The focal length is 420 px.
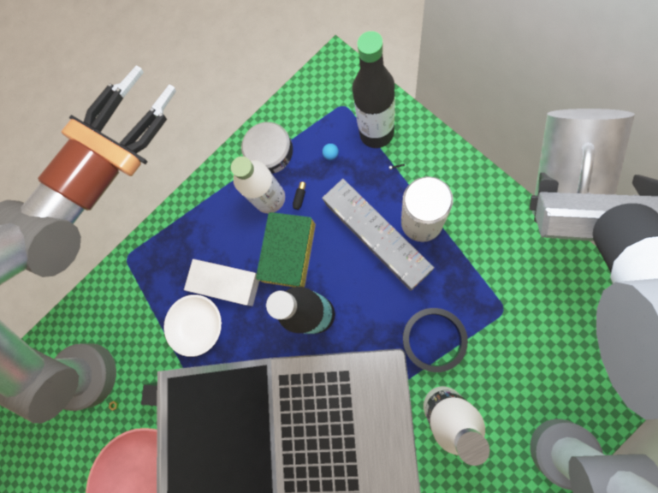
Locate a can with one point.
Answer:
[268,145]

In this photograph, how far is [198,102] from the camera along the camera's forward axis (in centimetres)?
168.4

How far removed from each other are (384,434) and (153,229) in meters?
0.518

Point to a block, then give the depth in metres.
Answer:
(222, 282), 0.685 metres

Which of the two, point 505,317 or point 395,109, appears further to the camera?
point 395,109

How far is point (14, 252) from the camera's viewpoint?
506 mm

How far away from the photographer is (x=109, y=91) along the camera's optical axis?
61.6 cm

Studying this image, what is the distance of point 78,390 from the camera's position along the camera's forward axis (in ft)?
2.152

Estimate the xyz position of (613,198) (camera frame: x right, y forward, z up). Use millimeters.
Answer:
(230, 345, 39)

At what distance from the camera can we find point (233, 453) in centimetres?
57.3

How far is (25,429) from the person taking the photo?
714mm

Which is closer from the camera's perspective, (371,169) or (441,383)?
(441,383)

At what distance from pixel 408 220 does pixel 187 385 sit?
0.366 meters

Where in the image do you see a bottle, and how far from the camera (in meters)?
(374, 93), 0.571 meters

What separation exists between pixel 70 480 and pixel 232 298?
40.2 cm

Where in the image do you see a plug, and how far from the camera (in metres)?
(299, 196), 0.708 metres

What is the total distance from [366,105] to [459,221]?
23.7cm

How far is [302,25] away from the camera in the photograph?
168.5 centimetres

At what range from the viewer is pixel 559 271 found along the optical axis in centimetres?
64.1

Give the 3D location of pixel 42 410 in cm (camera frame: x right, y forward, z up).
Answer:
(-39.5, 57.7, -22.6)

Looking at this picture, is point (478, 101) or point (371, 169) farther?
point (478, 101)
